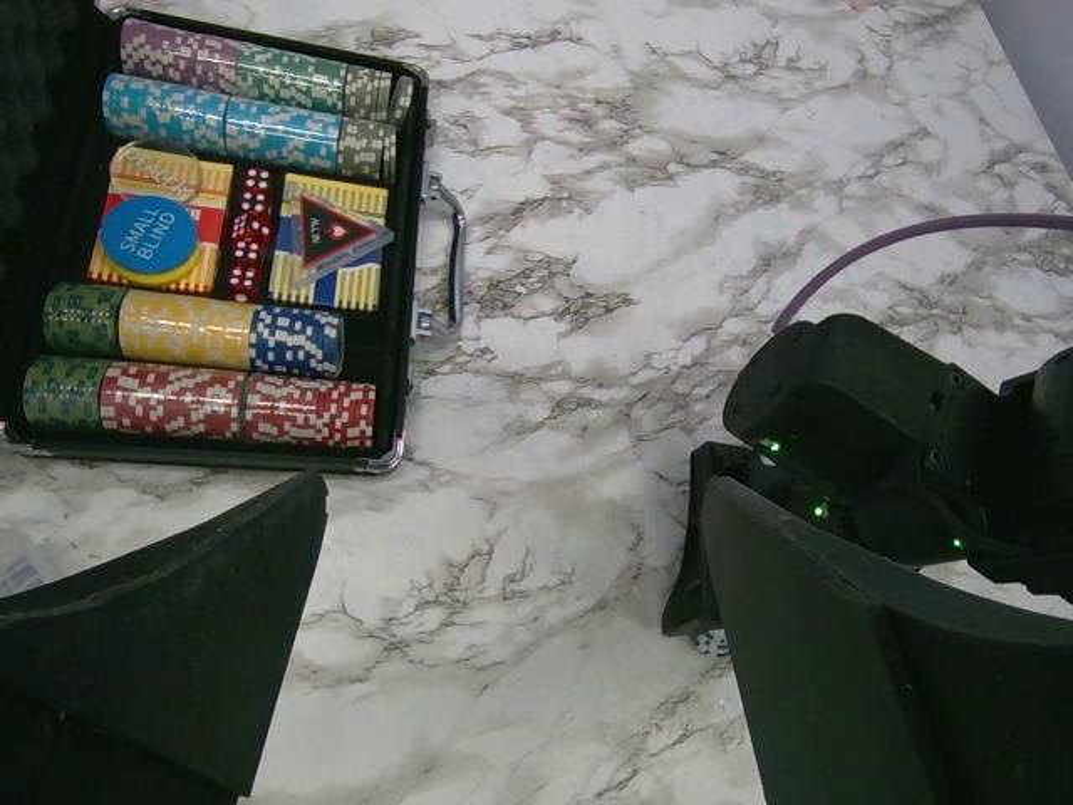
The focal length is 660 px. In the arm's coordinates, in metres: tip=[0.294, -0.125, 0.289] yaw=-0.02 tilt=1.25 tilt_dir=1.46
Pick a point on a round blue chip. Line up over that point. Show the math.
Round blue chip: at (146, 233)
Going straight down, the gripper lands at: (406, 594)
Gap right in the picture: about -0.168 m
Gap up in the picture: about 0.195 m
Picture right, in the arm's axes = (cos(yaw), sin(yaw)) = (cos(-0.02), sin(-0.02)) = (1.000, -0.020)
Picture up, in the arm's axes = (-sin(yaw), cos(yaw)) = (0.020, 1.000)
Move = gap right * picture right + gap up * picture up = -0.168 * (1.000, -0.020) + 0.195 * (0.020, 1.000) = (-0.164, 0.198) m
New position = tip + move = (0.294, -0.125) + (-0.164, 0.198) = (0.130, 0.073) m
Distance to move = sqrt((-0.164)^2 + 0.198^2) = 0.257 m
Already lined up (within 0.02 m)? 0.257 >= 0.02, so no
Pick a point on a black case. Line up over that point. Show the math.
Black case: at (61, 46)
Going straight down, the gripper lands at: (406, 594)
Gap right in the picture: about -0.229 m
Gap up in the picture: about 0.302 m
Picture right, in the arm's axes = (cos(yaw), sin(yaw)) = (cos(-0.02), sin(-0.02)) = (1.000, -0.020)
Picture up, in the arm's axes = (-sin(yaw), cos(yaw)) = (0.020, 1.000)
Move = gap right * picture right + gap up * picture up = -0.229 * (1.000, -0.020) + 0.302 * (0.020, 1.000) = (-0.223, 0.307) m
New position = tip + move = (0.294, -0.125) + (-0.223, 0.307) = (0.071, 0.182) m
Distance to move = sqrt((-0.223)^2 + 0.307^2) = 0.379 m
Already lined up (within 0.02 m)? 0.379 >= 0.02, so no
